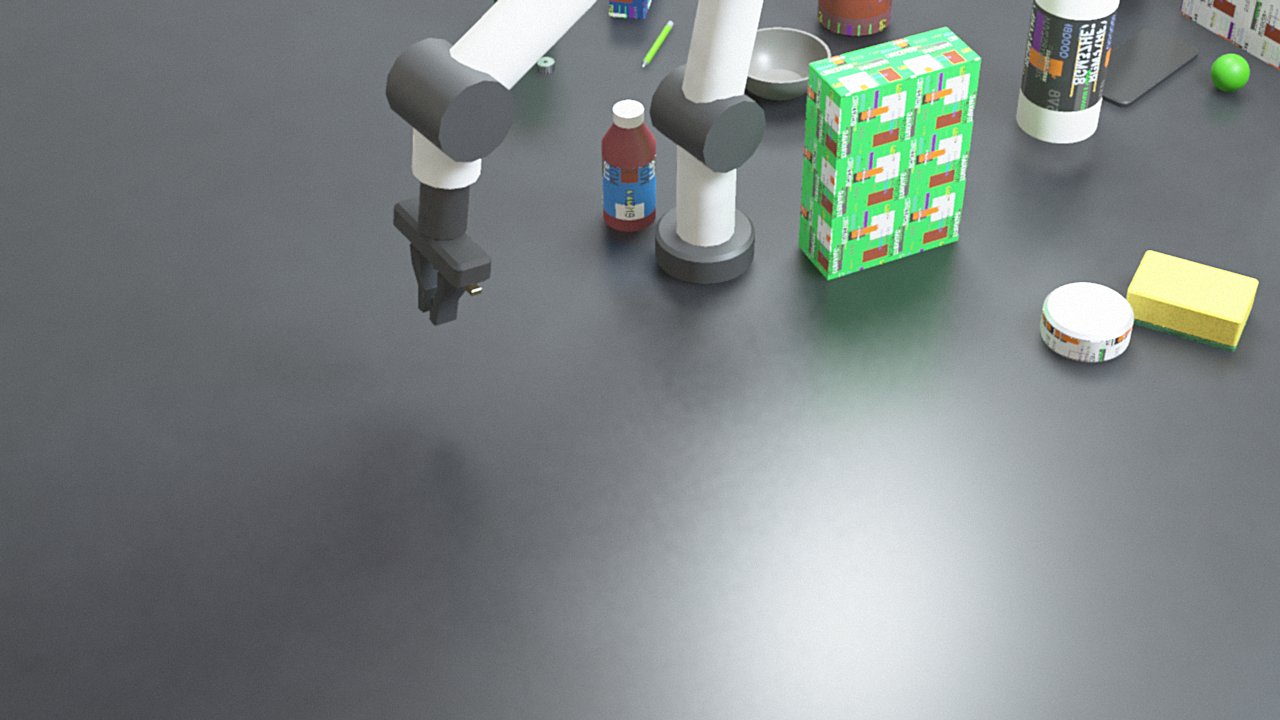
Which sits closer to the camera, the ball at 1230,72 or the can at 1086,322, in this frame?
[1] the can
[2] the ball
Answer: 1
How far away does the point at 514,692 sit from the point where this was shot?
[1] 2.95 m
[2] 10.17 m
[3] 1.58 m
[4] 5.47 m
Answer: 3
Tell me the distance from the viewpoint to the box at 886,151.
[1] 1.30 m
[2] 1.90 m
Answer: 2
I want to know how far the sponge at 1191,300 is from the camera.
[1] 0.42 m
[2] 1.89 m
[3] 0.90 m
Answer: 2
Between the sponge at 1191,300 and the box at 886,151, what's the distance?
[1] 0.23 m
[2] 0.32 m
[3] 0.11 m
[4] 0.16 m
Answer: 2
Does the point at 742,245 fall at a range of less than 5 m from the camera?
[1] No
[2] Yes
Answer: 2
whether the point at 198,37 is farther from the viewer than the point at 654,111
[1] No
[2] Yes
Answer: 2
